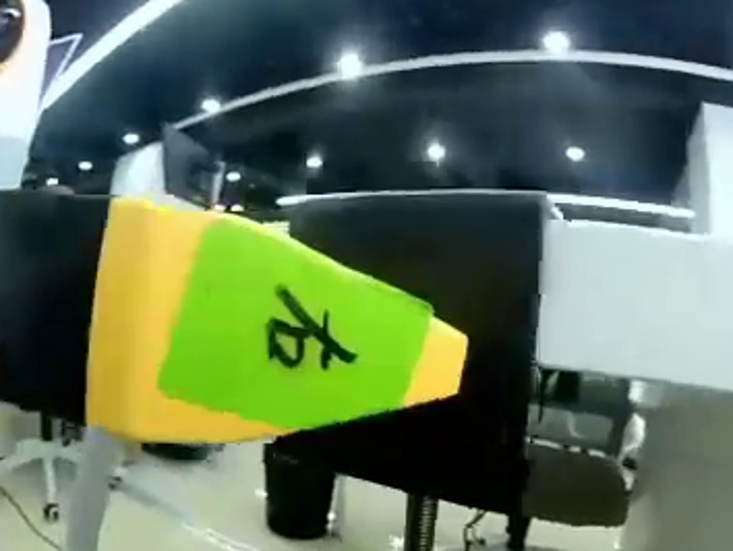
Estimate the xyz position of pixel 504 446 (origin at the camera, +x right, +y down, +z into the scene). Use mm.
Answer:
(23, 27, 65)

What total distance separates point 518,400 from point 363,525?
5.198 ft

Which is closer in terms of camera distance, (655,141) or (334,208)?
(334,208)

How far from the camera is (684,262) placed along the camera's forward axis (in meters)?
0.057

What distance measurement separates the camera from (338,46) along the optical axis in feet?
10.457

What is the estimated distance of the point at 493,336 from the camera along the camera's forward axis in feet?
0.223

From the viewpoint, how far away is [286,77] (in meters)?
3.623

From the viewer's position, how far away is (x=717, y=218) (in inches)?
87.50

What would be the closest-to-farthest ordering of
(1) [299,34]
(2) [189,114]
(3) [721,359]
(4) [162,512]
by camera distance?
(3) [721,359] → (4) [162,512] → (1) [299,34] → (2) [189,114]

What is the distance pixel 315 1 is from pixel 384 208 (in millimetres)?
3315

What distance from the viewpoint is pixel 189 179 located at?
2.038m

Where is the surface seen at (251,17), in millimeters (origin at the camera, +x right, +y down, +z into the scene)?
(-889, -2035, 2886)

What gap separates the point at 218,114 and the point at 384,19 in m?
2.170

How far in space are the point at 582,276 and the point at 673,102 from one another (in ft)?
12.704

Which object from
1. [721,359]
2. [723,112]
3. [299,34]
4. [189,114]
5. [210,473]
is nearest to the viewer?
[721,359]

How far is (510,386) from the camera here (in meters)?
0.066

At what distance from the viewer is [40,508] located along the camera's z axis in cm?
101.7

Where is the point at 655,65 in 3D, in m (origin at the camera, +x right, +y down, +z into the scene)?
(1.914, -1.584, 2.301)

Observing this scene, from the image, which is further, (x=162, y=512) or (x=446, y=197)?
(x=162, y=512)

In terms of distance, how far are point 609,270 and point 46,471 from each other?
1662 mm

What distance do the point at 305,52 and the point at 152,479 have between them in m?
3.239

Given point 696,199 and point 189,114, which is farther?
point 189,114

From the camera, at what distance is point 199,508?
1.364 metres
